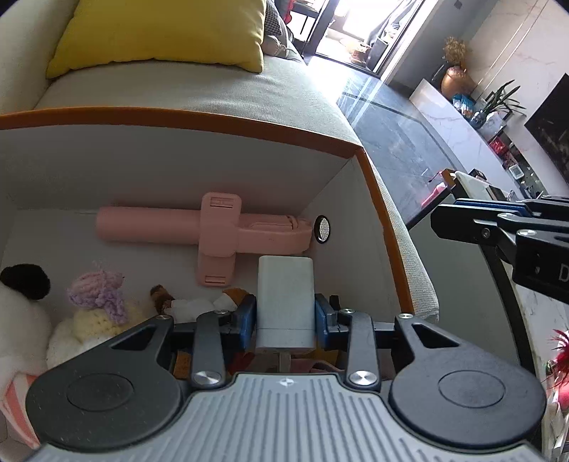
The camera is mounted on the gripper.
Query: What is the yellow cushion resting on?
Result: It is resting on the light-coloured padded seat behind the open bin.
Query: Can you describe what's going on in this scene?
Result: A black gripper is reaching over an open bin that holds several soft toys and a pink object with a cylindrical body. Behind the bin is a light-coloured seat with a yellow cushion on it. Further back there is a shiny grey floor, a bright doorway and a counter with plants on it.
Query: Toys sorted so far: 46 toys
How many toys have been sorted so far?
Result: 46 toys
Query: Is pixel 189,35 in excess of 80 centimetres from the lens?
Result: No
Query: Of the two, the white rectangular case at 285,302 and pixel 241,110, which one is farther back?
Result: Pixel 241,110 is further.
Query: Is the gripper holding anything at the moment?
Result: Yes, it has a small white rectangular case between its fingers.
